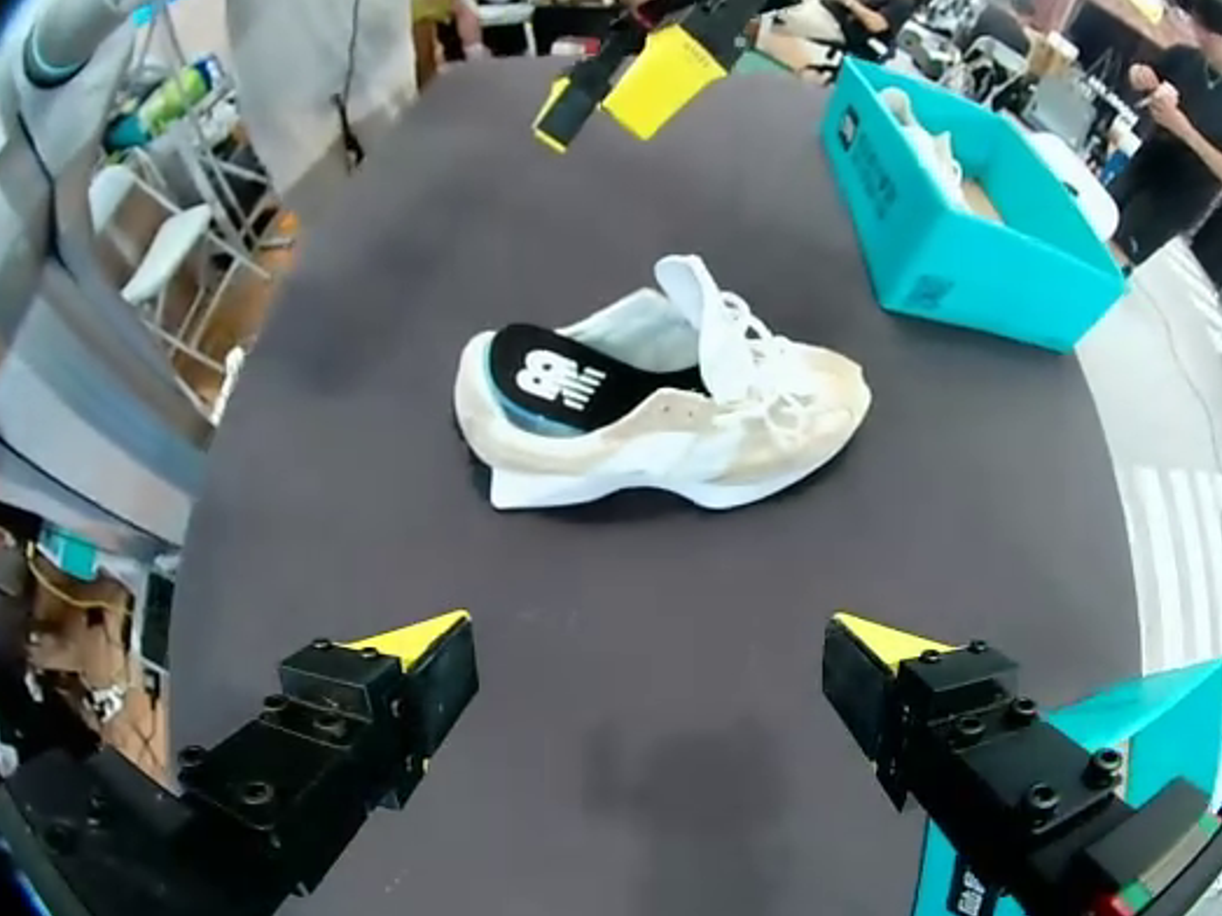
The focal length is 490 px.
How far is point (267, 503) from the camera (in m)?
0.314
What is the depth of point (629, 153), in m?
0.528
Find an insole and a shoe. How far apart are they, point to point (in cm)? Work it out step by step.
Insole: at (566, 372), depth ≈ 28.2 cm
Shoe: at (667, 419), depth ≈ 26.0 cm
Difference in the image plane ≈ 6.4 cm
Depth difference = 28.2 − 26.0 = 2.2 cm
Distance = √(difference in the image plane² + depth difference²) = √(6.4² + 2.2²) = 6.8 cm
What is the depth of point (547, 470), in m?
0.290
